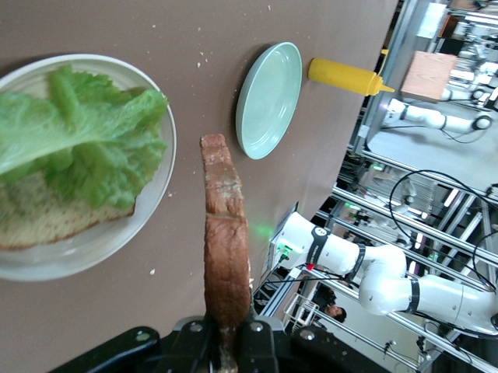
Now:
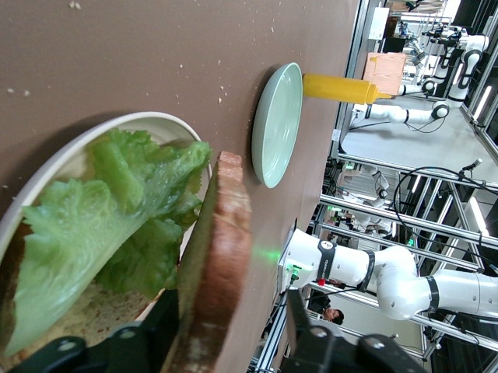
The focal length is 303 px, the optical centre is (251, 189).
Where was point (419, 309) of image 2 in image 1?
[397, 308]
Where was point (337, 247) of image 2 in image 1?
[330, 236]
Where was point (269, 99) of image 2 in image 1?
[255, 73]
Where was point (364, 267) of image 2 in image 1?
[353, 259]
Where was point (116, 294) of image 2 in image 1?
[66, 200]
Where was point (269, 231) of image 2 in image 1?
[258, 205]
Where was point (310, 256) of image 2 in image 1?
[302, 239]
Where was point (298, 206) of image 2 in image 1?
[300, 190]
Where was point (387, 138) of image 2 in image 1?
[420, 143]
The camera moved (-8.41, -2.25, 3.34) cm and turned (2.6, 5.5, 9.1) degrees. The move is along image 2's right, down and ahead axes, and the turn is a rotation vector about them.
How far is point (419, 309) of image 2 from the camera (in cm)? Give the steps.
Same point in image 1: (397, 308)
Lens distortion: small
With the camera's turn undone = (397, 308) rotated by (-2.6, -5.5, -9.1) degrees = (382, 297)
Shift in x = 382 - 419 = -37 px
Pixels from centre = 382 - 251 = 131 px
Depth = (focal length × move right - pixels from centre × move ahead) / shift = (303 × (-8.41) - 131 × 3.34) / (-37) = (-2548.23 - 437.54) / (-37) = -2985.77 / (-37) = 80.7 cm
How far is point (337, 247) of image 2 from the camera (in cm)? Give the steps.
Same point in image 1: (330, 236)
Lens distortion: small
With the camera's turn undone = (330, 236) rotated by (-2.6, -5.5, -9.1) degrees = (308, 238)
Shift in x = 308 - 337 = -29 px
Pixels from centre = 308 - 251 = 57 px
Depth = (focal length × move right - pixels from centre × move ahead) / shift = (303 × (-8.41) - 57 × 3.34) / (-29) = (-2548.23 - 190.38) / (-29) = -2738.61 / (-29) = 94.4 cm
